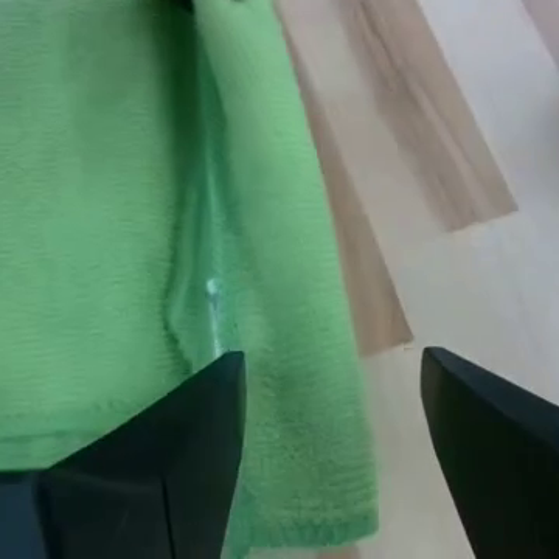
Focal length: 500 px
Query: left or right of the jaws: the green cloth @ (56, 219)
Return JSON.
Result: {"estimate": "left"}
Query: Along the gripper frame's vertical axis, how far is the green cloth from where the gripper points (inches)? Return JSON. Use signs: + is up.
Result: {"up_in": 0.9}
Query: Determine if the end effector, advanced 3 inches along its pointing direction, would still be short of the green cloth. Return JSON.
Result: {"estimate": false}
